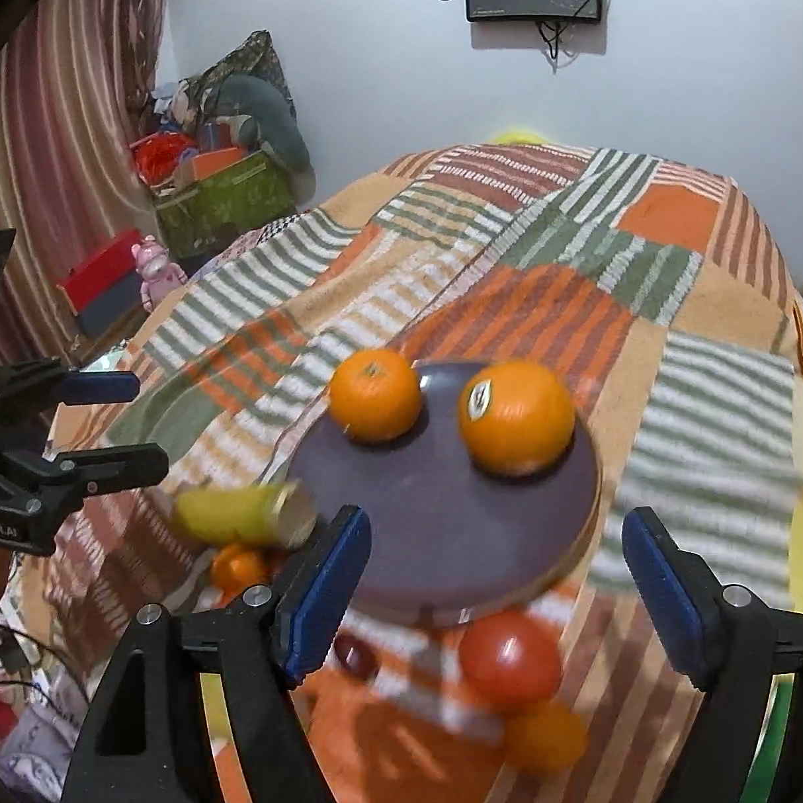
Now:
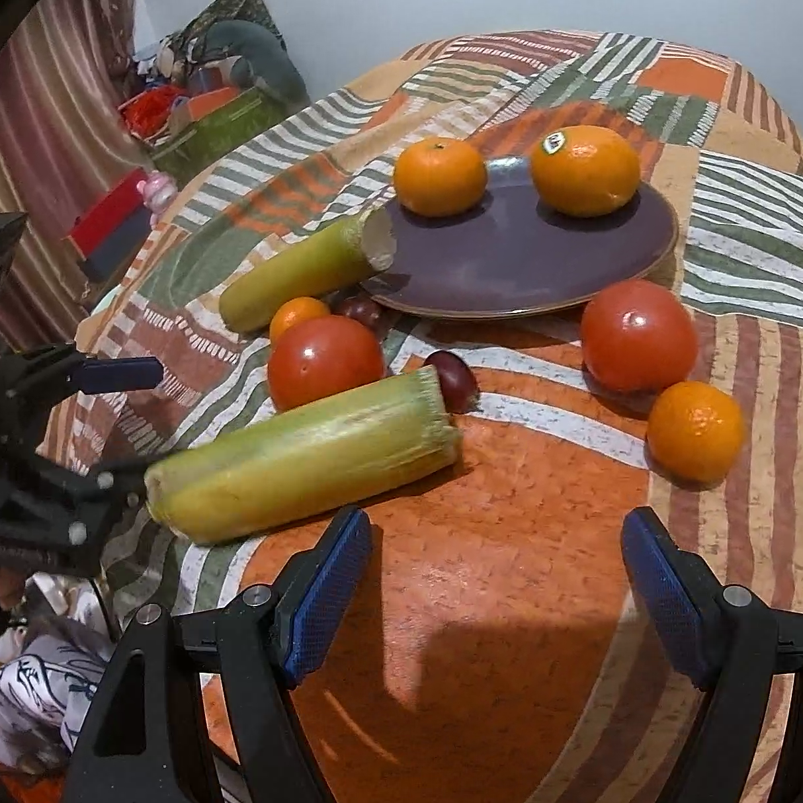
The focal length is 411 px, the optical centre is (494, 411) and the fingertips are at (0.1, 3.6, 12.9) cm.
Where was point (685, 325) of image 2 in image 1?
[555, 657]
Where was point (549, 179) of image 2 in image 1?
[474, 442]
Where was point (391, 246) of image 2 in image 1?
[311, 520]
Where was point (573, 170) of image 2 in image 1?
[496, 439]
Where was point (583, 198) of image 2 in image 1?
[508, 460]
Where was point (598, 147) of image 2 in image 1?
[529, 406]
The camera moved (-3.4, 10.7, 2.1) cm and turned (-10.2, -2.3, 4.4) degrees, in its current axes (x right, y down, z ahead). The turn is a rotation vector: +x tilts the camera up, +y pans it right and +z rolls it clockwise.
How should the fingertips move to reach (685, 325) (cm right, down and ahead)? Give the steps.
Same point in image 1: (555, 657)
Lens distortion: too large to triangulate
Estimated depth ≈ 13.8 cm
Right of the camera ≈ 7.1 cm
Down from the camera ≈ -3.2 cm
From the fingertips = (right, down, depth) - fingertips = (7.1, -3.2, 13.8) - (0.1, 3.6, 12.9) = (7.0, -6.8, 0.9) cm
Would closing now pinch that exact spot? no
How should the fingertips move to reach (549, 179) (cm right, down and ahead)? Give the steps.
Same point in image 1: (474, 442)
Lens distortion: too large to triangulate
Estimated depth ≈ 20.3 cm
Right of the camera ≈ 3.1 cm
Down from the camera ≈ -13.0 cm
From the fingertips = (right, down, depth) - fingertips = (3.1, -13.0, 20.3) - (0.1, 3.6, 12.9) = (3.0, -16.6, 7.4) cm
Would closing now pinch that exact spot? no
